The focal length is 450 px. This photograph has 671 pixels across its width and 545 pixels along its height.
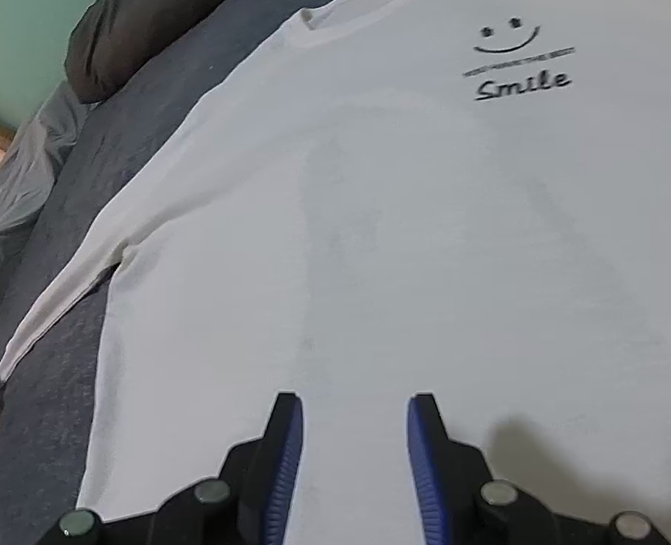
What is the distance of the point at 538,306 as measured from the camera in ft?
0.519

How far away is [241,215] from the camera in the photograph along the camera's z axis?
0.308 meters

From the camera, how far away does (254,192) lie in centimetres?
31.1

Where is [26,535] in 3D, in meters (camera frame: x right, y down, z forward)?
(-0.342, 0.279, 0.345)

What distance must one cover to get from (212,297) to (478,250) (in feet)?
0.579

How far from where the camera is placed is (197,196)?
0.360 metres

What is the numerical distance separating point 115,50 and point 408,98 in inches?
36.54

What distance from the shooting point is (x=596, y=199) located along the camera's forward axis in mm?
159

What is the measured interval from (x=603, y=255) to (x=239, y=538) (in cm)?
15.2

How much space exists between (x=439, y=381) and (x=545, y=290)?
54mm

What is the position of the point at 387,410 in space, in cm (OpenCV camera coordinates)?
(2.1, 5.7, 17.9)

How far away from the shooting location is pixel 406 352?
18.5 cm

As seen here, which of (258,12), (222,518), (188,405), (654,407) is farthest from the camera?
(258,12)

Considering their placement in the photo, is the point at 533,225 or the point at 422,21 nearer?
the point at 533,225

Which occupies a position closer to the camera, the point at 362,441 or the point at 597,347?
the point at 597,347

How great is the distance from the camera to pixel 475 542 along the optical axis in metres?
0.069

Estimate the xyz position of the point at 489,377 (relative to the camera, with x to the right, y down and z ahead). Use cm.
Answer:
(5.7, 3.9, 15.9)

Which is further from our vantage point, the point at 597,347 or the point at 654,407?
the point at 597,347

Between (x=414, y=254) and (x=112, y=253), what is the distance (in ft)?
1.126

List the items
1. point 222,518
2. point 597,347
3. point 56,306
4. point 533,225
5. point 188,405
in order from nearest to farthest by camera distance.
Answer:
point 222,518
point 597,347
point 533,225
point 188,405
point 56,306

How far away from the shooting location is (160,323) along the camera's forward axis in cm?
31.7

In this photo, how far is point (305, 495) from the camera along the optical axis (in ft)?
0.605

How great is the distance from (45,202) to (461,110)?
1119 mm
